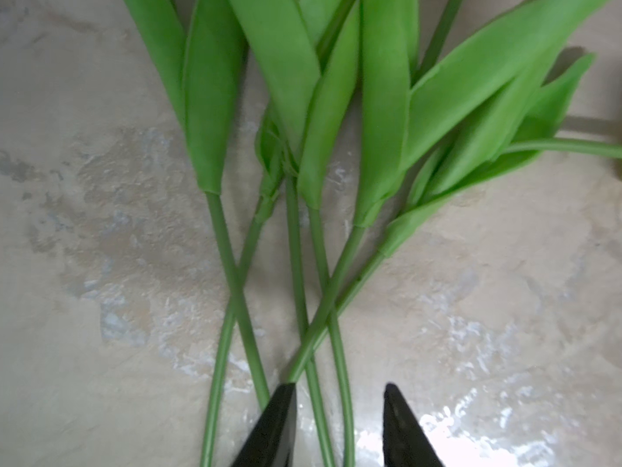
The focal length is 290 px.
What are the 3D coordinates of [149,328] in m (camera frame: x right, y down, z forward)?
(-0.071, 0.040, 0.138)

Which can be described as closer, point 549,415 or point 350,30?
point 350,30

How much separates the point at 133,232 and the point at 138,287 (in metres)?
0.023

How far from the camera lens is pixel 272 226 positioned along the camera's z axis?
130 millimetres

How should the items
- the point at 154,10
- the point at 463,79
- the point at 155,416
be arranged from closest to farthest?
the point at 463,79 → the point at 154,10 → the point at 155,416

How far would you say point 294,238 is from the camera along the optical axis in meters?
0.127

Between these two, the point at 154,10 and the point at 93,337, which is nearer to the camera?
the point at 154,10

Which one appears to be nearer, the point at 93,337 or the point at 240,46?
the point at 240,46

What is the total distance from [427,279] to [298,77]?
9.1cm

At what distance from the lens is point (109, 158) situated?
0.136 m

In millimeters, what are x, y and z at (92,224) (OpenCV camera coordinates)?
(-95, -3, 139)

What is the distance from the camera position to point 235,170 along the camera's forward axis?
13.0 centimetres

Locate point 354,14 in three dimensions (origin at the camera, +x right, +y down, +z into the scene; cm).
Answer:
(1.5, -6.7, 9.5)

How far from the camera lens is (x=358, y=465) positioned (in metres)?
0.133

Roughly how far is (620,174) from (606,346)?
71 mm

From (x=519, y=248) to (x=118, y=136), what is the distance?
0.592 feet

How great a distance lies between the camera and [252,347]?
0.430ft

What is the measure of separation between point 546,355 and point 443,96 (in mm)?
116

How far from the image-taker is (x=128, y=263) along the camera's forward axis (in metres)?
0.138

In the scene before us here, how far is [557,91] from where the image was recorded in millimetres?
108

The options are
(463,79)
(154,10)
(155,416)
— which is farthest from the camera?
(155,416)

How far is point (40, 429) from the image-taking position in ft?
0.479
